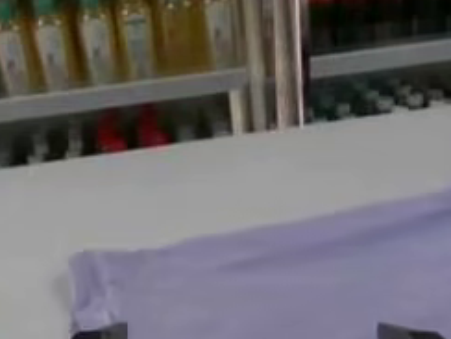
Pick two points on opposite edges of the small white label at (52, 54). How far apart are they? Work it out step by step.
Real span ≈ 11.1 cm
Opposite edges: (46, 24), (60, 89)
Span in pixels = √((60 - 46)² + (89 - 24)²) = 66 px
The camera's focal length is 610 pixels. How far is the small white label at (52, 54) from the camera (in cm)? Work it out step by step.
Depth = focal length · real span / span in pixels = 610 · 11.1 / 66 = 102.6 cm
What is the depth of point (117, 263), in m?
0.40
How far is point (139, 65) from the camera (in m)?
1.08
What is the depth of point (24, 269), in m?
0.40
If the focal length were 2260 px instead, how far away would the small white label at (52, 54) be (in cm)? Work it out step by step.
Depth = focal length · real span / span in pixels = 2260 · 11.1 / 66 = 380.1 cm
